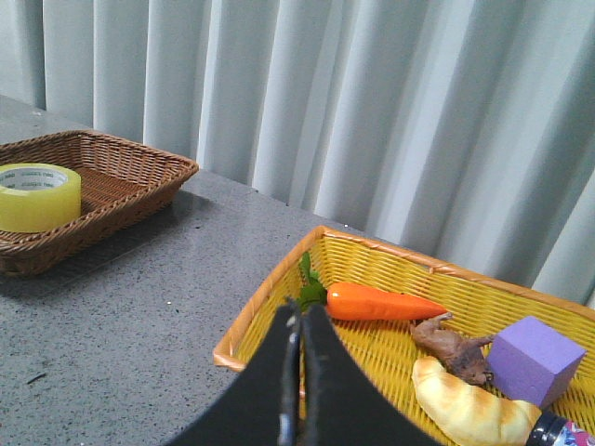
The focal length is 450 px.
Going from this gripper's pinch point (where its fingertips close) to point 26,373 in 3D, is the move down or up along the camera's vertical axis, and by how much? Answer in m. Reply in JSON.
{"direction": "down", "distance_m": 0.102}

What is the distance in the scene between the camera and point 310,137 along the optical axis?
79.0 cm

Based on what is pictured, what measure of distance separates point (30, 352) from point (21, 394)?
0.159 ft

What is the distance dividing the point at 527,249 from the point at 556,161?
14.0 cm

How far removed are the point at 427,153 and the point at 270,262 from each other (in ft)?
0.938

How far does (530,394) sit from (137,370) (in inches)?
14.12

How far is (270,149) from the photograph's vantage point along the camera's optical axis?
2.642 ft

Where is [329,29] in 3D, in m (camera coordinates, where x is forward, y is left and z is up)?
(0.724, -0.045, 0.291)

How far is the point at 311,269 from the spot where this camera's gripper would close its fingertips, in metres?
0.421

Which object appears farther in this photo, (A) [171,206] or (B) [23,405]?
(A) [171,206]

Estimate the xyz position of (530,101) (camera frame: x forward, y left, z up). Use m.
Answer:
(0.628, -0.313, 0.153)

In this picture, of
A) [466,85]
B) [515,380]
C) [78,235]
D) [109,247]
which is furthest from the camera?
[466,85]

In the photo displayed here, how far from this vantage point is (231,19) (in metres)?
0.763

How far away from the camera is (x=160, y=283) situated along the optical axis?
0.525m

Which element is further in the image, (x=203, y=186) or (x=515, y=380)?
(x=203, y=186)

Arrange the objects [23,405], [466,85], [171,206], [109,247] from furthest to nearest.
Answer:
[171,206]
[466,85]
[109,247]
[23,405]

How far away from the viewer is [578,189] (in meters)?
0.633

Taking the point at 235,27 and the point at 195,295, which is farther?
the point at 235,27

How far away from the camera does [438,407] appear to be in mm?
397

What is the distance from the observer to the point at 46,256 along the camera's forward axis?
485 millimetres

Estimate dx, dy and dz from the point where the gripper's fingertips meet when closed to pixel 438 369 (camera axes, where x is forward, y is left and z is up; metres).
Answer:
(0.306, -0.126, -0.112)

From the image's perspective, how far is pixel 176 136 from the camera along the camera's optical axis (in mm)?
921

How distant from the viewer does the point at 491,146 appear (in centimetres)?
67.7

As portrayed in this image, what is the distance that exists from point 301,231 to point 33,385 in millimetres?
420

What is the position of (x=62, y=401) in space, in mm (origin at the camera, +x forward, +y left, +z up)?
(364, 189, -150)

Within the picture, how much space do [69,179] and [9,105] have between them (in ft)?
1.955

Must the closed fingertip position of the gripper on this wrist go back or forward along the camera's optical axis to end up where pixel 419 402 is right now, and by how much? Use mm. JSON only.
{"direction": "forward", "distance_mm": 297}
